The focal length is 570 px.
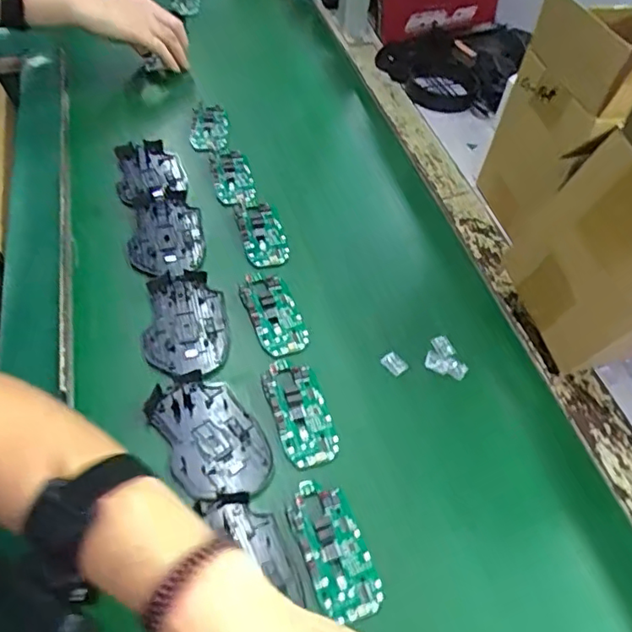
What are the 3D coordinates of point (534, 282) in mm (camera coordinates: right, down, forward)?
(188, -29, 494)

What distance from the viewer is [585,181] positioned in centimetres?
43.1

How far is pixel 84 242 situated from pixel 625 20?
51.0 cm

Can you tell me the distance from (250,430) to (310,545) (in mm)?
98

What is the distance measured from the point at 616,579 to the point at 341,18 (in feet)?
2.234

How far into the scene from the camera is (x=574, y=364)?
46.9 centimetres

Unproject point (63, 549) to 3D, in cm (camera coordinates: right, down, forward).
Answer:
(-12.4, 11.5, 28.2)

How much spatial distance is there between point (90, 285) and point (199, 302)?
0.319 feet

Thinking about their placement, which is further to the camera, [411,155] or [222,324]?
[411,155]

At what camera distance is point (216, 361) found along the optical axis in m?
0.479

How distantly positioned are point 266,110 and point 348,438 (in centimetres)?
49.3

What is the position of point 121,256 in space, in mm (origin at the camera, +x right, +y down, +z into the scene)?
(-175, -54, 515)

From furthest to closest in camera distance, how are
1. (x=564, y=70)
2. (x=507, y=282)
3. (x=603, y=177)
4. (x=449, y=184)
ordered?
1. (x=449, y=184)
2. (x=507, y=282)
3. (x=564, y=70)
4. (x=603, y=177)

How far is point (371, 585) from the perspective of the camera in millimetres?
387

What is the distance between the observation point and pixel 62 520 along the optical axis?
27.8 cm

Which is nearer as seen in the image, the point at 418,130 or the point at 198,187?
the point at 198,187

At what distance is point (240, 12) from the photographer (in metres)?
0.657

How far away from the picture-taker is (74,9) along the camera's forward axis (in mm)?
492

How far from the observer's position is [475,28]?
806 mm

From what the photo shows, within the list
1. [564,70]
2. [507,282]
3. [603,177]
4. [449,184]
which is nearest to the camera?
[603,177]

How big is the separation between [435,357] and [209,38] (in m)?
0.473

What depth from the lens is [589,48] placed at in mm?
453

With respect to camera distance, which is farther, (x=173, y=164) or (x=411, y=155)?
(x=411, y=155)
